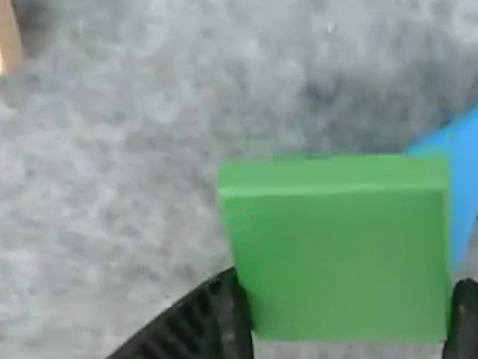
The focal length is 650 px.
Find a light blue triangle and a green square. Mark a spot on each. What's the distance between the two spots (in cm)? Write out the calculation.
Light blue triangle: pixel (471, 154), depth ≈ 12.1 cm
Green square: pixel (334, 242), depth ≈ 10.9 cm
Gap across the image ≈ 3.0 cm
Depth gap = 12.1 - 10.9 = 1.2 cm
Distance = √(gap across the image² + depth gap²) = √(3.0² + 1.2²) = 3.2 cm
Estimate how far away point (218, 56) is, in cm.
12.5
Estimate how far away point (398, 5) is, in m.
0.12
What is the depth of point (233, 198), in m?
0.11
